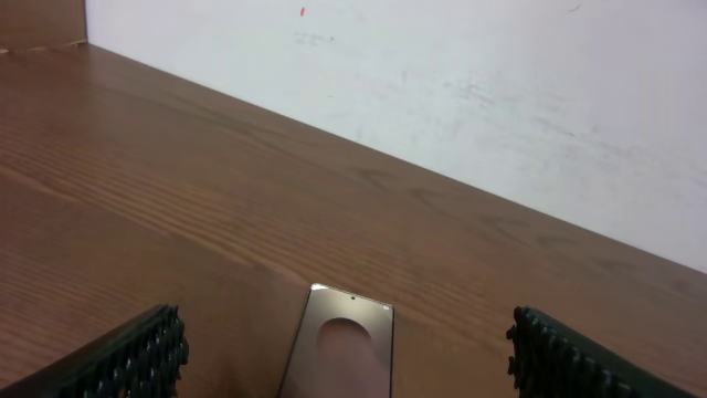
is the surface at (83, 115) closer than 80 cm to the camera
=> yes
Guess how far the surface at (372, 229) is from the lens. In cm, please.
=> 42.0 cm
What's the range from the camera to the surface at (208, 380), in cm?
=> 22.6 cm
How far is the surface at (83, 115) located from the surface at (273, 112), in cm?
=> 26.3 cm
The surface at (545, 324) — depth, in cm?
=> 8.7 cm
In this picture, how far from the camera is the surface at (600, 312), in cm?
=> 43.5 cm
